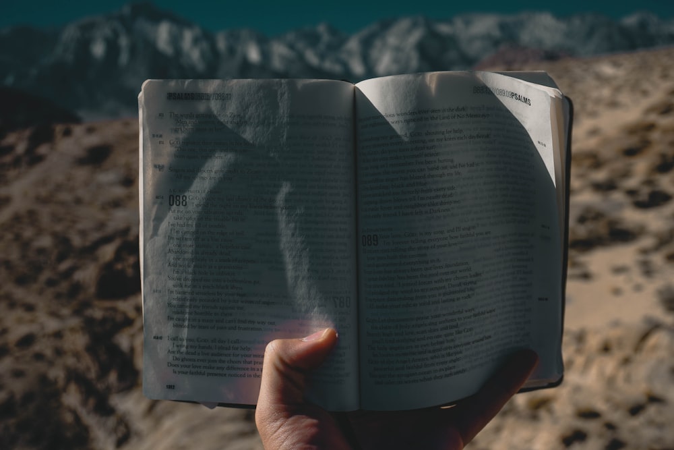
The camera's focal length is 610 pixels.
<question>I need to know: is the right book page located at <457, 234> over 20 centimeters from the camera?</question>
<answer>Yes</answer>
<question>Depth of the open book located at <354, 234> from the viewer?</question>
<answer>Around 36.0 centimeters</answer>
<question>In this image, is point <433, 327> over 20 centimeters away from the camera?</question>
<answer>Yes</answer>
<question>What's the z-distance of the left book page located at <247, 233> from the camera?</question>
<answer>Around 36.4 centimeters</answer>
